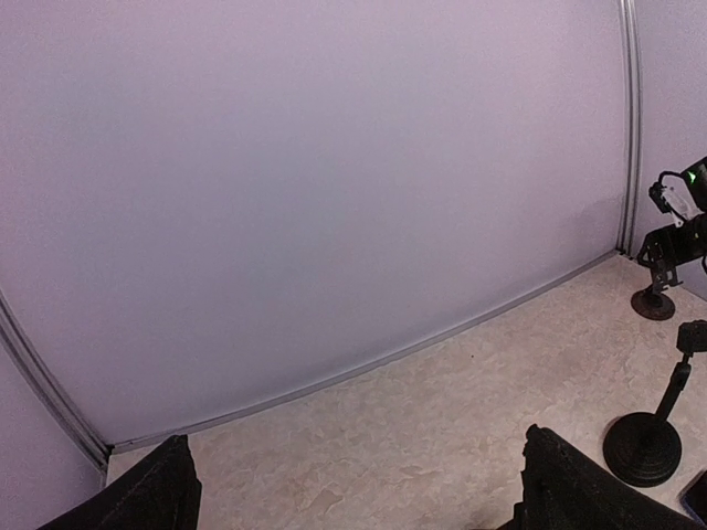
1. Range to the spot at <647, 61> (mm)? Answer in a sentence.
Relative to the camera, the spot at <647, 61> sits at a depth of 570 millimeters.
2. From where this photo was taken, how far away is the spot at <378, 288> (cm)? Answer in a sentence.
In this image, the depth of the spot at <378, 288> is roughly 60.2 centimeters.
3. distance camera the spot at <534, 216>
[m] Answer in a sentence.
The camera sees the spot at <534, 216> at a depth of 0.663 meters.
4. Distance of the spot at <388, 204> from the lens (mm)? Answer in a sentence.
In camera coordinates, the spot at <388, 204> has a depth of 552 millimeters.
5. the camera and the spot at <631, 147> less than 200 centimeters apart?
yes
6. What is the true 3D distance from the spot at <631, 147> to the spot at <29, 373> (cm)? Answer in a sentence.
As the crow flies, the spot at <631, 147> to the spot at <29, 373> is 119.9 centimeters.
